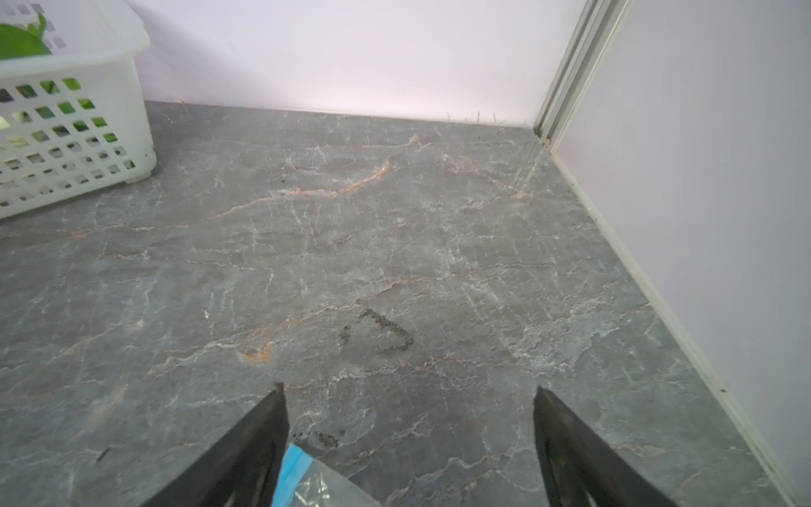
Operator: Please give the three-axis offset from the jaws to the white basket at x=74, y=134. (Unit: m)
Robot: left 0.235 m / up 0.061 m / forward 0.153 m
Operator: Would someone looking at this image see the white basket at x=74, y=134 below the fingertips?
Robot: no
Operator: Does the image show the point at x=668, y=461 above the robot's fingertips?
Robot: no
